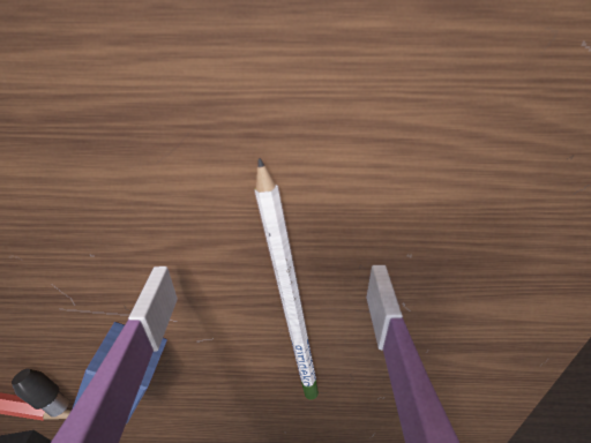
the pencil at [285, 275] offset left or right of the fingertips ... 0.006 meters right
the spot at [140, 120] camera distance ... 0.106 meters
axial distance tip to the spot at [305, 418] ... 0.007 meters
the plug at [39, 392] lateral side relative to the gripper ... left
